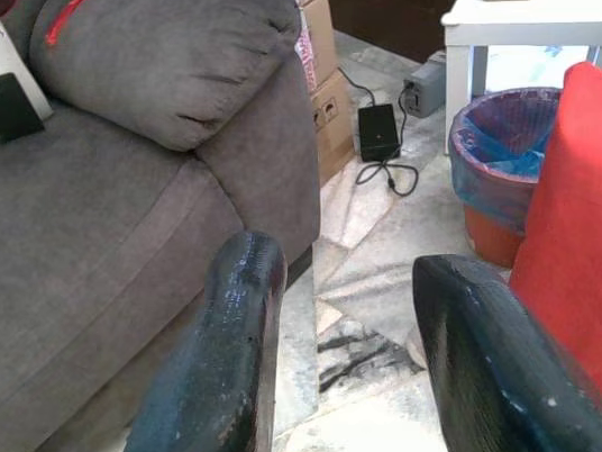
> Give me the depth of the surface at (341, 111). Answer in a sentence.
The surface at (341, 111) sits about 109.2 cm away.
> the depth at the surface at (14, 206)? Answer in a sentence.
Its depth is about 59.7 cm.
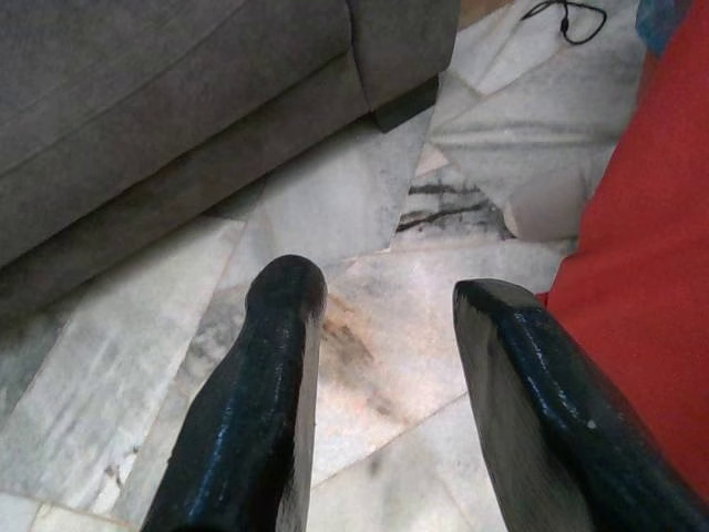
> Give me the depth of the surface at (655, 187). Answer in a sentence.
The surface at (655, 187) sits about 34.1 cm away.
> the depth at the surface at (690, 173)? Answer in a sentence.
Its depth is about 31.1 cm.
